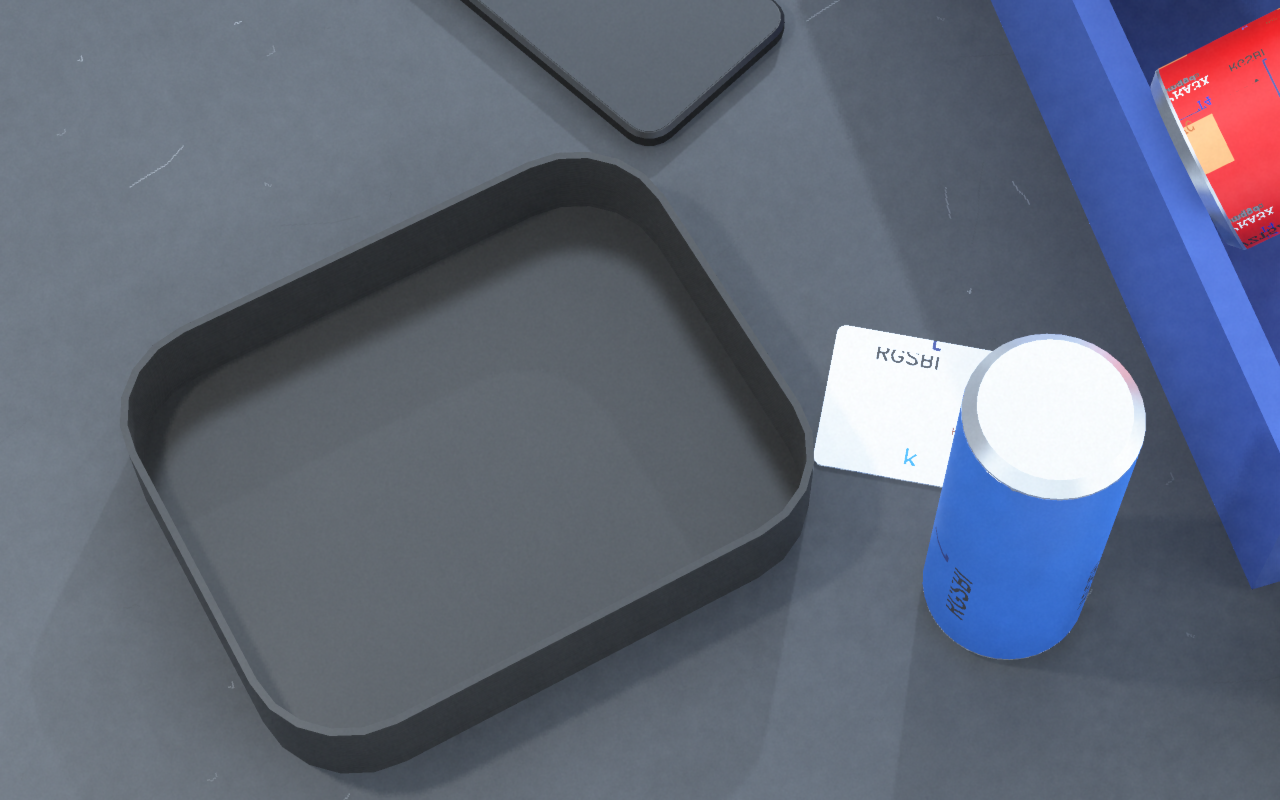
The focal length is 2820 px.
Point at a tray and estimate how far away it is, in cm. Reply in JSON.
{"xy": [467, 458], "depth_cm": 94.6}
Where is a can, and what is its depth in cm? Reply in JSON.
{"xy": [1030, 493], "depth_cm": 80.1}
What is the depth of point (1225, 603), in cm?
92.6
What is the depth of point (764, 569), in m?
0.93
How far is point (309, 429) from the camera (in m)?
0.95
